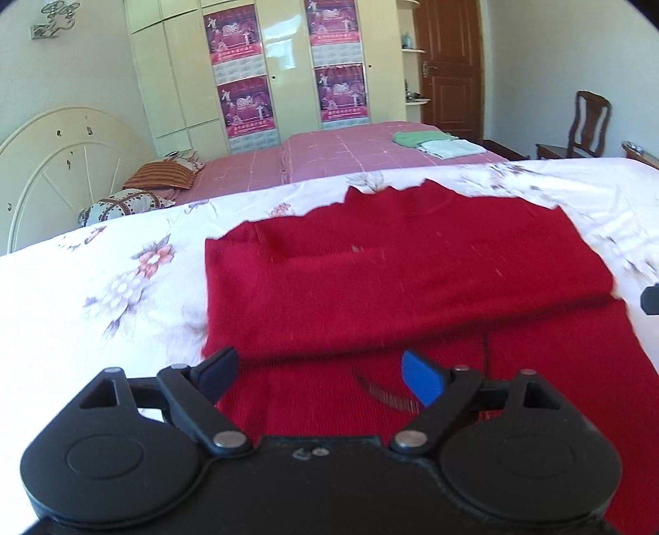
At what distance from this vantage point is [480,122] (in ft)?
8.718

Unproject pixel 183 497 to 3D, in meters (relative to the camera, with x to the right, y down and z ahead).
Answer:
(-0.026, 0.041, 0.041)

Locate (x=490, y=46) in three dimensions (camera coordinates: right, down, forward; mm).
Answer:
(1686, -2325, 2055)

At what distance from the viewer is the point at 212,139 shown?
1976mm

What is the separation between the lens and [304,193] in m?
0.376

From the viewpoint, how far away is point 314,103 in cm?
200.4

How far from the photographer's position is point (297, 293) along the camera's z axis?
21.9cm

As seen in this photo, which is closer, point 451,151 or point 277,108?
point 451,151

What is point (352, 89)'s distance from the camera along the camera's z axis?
1.985 meters

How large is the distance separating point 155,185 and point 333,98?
1480 millimetres

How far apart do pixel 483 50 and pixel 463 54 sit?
0.286 m

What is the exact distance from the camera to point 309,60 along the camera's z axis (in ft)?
5.862

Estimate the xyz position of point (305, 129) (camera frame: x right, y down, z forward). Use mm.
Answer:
(-132, -1110, 2113)

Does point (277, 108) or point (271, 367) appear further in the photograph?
point (277, 108)

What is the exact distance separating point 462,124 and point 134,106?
2.975 m

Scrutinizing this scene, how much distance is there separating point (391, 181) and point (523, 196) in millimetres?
184

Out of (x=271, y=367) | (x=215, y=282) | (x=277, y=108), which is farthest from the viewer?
(x=277, y=108)

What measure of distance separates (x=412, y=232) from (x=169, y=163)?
4.846ft

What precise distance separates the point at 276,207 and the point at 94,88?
5.476 feet

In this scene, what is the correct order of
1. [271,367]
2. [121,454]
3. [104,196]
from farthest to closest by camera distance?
1. [104,196]
2. [271,367]
3. [121,454]

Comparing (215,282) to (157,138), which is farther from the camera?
(157,138)

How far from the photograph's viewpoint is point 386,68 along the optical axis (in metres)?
1.913

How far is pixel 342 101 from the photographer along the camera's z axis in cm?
203.7
